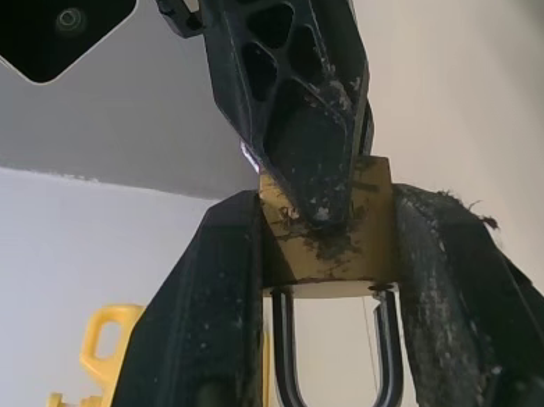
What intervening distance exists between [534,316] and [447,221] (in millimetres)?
17

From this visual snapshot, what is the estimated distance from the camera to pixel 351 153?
89 millimetres

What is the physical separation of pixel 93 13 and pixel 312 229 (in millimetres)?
102

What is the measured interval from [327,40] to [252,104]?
0.02 meters

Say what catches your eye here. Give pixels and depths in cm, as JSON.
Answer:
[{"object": "brass padlock", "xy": [326, 242], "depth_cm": 8.9}]

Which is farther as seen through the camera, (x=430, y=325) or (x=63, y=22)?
(x=63, y=22)

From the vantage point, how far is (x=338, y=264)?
0.09 metres

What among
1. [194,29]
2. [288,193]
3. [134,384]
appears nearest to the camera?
[134,384]

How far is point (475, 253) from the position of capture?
7.1cm

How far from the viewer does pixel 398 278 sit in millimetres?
90

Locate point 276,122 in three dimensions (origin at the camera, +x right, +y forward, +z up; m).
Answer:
(0.001, 0.090, 0.013)

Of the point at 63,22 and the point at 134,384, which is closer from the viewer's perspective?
the point at 134,384

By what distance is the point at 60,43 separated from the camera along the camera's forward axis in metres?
0.15

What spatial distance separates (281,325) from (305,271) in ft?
0.04

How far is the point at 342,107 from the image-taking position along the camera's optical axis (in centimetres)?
8.9

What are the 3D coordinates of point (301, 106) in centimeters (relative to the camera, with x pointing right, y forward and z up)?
(0.5, 9.0, 1.6)

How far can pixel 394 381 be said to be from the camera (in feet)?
0.30

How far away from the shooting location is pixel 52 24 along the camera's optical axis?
0.479 ft
